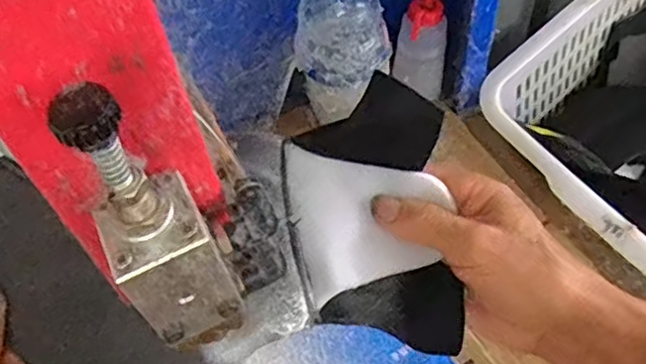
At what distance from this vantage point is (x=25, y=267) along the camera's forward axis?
31.5 centimetres

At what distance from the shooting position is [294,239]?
337 millimetres

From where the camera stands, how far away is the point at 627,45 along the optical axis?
0.73 m

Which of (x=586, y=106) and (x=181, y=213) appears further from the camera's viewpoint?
(x=586, y=106)

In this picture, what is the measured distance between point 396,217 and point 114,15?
0.21 metres

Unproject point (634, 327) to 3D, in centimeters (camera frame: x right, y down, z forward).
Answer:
(15.2, 7.1, 31.2)

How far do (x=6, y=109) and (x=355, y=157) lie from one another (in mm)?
208

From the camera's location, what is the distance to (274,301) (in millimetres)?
330

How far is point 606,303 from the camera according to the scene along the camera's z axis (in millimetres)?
317

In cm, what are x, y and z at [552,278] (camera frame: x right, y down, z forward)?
(11.3, 4.7, 31.4)

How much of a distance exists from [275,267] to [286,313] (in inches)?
2.19

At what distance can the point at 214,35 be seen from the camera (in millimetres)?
575

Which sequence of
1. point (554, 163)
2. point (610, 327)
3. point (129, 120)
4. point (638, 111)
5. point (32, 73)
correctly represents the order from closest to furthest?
point (32, 73) → point (129, 120) → point (610, 327) → point (554, 163) → point (638, 111)

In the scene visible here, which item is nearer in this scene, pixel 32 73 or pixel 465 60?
pixel 32 73

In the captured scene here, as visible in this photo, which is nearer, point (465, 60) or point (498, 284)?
point (498, 284)

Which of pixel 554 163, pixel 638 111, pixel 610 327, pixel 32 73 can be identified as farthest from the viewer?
pixel 638 111

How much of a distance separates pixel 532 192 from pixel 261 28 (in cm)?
29.8

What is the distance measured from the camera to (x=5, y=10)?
162 millimetres

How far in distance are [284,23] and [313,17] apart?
66 millimetres

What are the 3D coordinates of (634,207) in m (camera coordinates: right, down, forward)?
(0.310, 0.026, 0.635)

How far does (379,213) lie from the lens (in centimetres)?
36.0

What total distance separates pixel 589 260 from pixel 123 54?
0.48 m

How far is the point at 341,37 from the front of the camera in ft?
1.77
